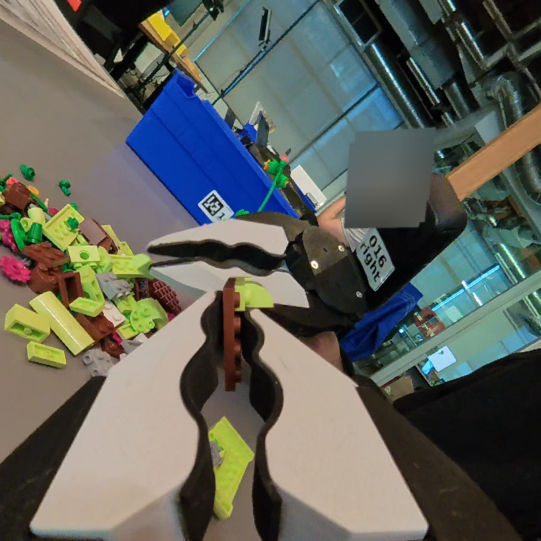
est. distance the blue bin at x=192, y=152 to the brown plate at x=231, y=347 ... 449mm
measured depth of the brown plate at x=231, y=347 ... 123mm
d(point x=224, y=332, point x=434, y=420) ... 303mm
